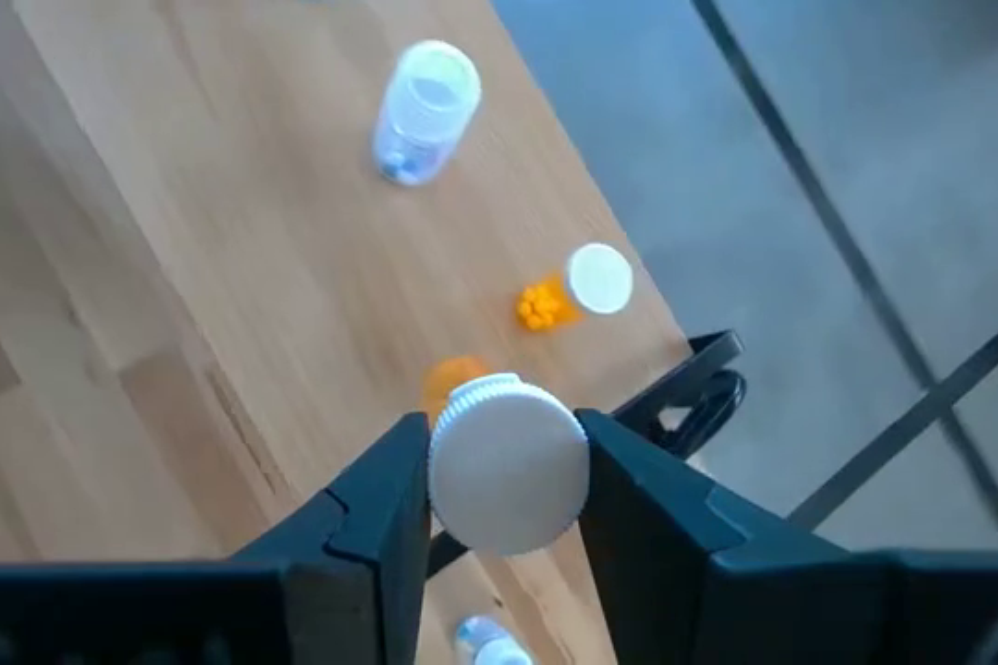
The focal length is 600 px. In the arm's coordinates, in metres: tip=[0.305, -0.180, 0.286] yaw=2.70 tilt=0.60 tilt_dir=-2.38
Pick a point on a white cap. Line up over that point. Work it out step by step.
White cap: pixel (507, 464)
Where the gripper would land: (508, 435)
Gap right in the picture ~ -0.005 m
Gap up in the picture ~ -0.005 m
Picture right, in the arm's axes = (cos(yaw), sin(yaw)) = (cos(2.70), sin(2.70)) = (-0.904, 0.427)
Picture up, in the arm's axes = (-sin(yaw), cos(yaw)) = (-0.427, -0.904)
Move = gap right * picture right + gap up * picture up = -0.005 * (-0.904, 0.427) + (-0.005) * (-0.427, -0.904) = (0.007, 0.002) m
New position = tip + move = (0.305, -0.180) + (0.007, 0.002) = (0.312, -0.178) m
Length of the move = sqrt(0.007**2 + 0.002**2) = 0.007 m
Lined up to begin with (within 0.02 m)? 0.007 < 0.02, so yes
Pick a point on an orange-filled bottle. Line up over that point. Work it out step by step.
Orange-filled bottle: pixel (573, 289)
Where the gripper would land: (508, 435)
Gap right in the picture ~ 0.056 m
Gap up in the picture ~ 0.055 m
Picture right, in the arm's axes = (cos(yaw), sin(yaw)) = (cos(2.70), sin(2.70)) = (-0.904, 0.427)
Picture up, in the arm's axes = (-sin(yaw), cos(yaw)) = (-0.427, -0.904)
Move = gap right * picture right + gap up * picture up = 0.056 * (-0.904, 0.427) + 0.055 * (-0.427, -0.904) = (-0.074, -0.026) m
New position = tip + move = (0.305, -0.180) + (-0.074, -0.026) = (0.231, -0.206) m
Length of the move = sqrt((-0.074)**2 + (-0.026)**2) = 0.078 m
Lined up to begin with (within 0.02 m)? 0.078 >= 0.02, so no
